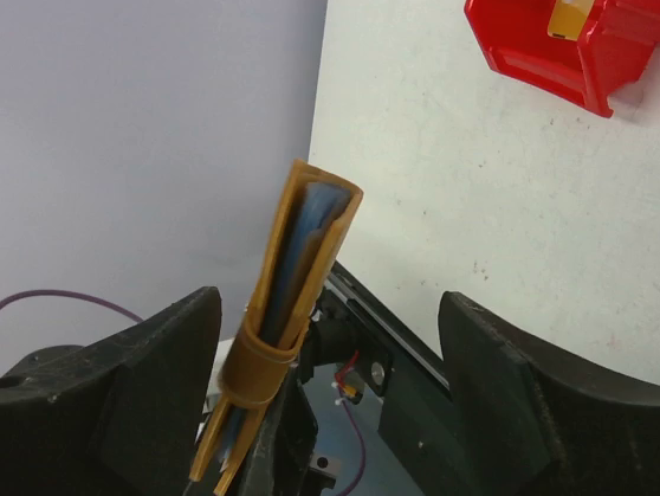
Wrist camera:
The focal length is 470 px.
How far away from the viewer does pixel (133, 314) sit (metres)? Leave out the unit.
0.834

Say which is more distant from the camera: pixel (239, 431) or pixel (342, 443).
pixel (342, 443)

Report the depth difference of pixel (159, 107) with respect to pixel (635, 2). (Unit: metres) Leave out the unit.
0.475

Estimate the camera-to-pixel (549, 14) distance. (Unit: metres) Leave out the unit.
0.359

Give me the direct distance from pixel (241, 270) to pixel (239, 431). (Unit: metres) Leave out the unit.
0.770

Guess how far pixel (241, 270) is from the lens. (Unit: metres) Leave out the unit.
0.904

